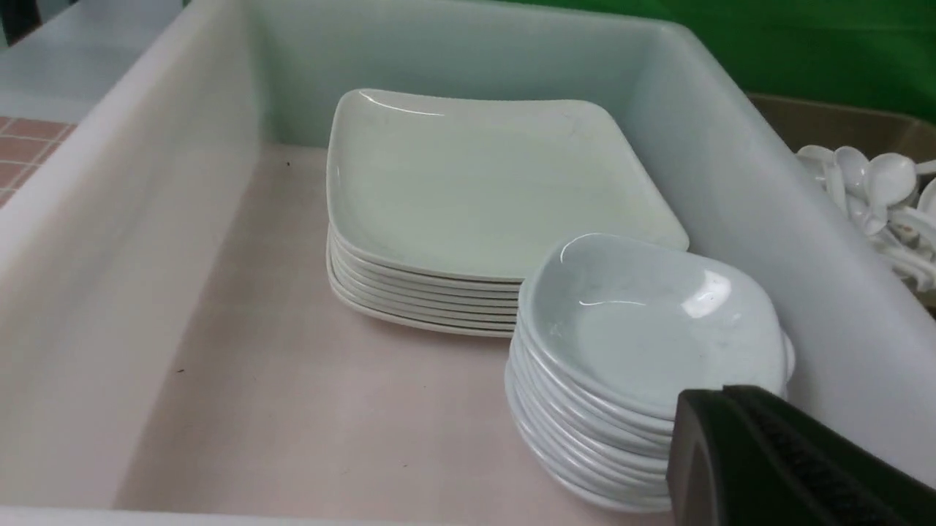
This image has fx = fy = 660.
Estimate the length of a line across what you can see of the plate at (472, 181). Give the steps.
Actual size ≈ 23.9 cm
Opposite edges: (327, 180), (663, 198)
Size in pixels = √((663 - 327)² + (198 - 180)²) = 336 px
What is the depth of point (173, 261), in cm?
40.4
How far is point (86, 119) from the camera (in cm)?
33.7
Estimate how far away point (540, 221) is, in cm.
48.2
